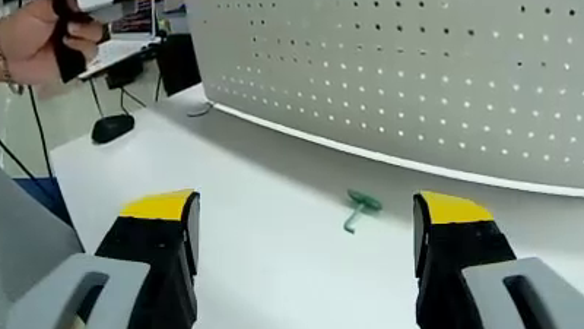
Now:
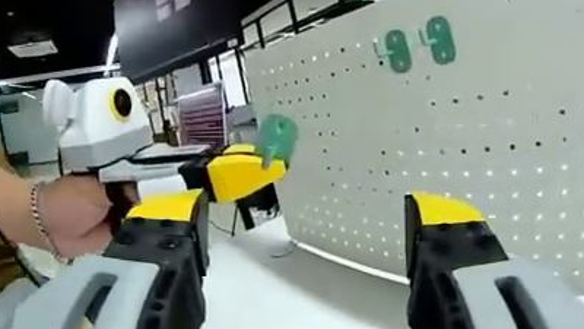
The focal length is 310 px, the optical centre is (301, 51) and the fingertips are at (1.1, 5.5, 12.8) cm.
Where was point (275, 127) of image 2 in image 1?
out of view
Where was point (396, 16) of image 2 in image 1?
out of view
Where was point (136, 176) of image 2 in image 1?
out of view
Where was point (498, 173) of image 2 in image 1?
[401, 52]
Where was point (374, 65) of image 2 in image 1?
out of view
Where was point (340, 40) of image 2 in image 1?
out of view
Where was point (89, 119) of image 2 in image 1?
out of view
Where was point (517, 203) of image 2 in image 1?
[422, 83]
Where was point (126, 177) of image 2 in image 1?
out of view
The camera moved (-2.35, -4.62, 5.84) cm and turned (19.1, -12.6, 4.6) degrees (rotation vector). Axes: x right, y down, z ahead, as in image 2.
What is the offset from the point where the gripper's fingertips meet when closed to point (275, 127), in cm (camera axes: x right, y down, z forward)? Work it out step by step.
In image 1: out of view, so can't triangulate
Estimated depth ≈ 20.0 cm
Right of the camera ≈ -1.7 cm
Down from the camera ≈ 5.1 cm
Offset = (right, down, depth) − fingertips = (-1.7, 5.1, 20.0) − (1.1, 5.5, 12.8) = (-2.8, -0.4, 7.2) cm
Is that point where the fingertips would close? no
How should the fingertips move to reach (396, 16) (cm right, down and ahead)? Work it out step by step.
In image 1: out of view, so can't triangulate
Estimated depth ≈ 30.8 cm
Right of the camera ≈ 9.8 cm
Down from the camera ≈ -3.5 cm
Offset = (right, down, depth) − fingertips = (9.8, -3.5, 30.8) − (1.1, 5.5, 12.8) = (8.7, -9.0, 18.0) cm
Is that point where the fingertips would close? no
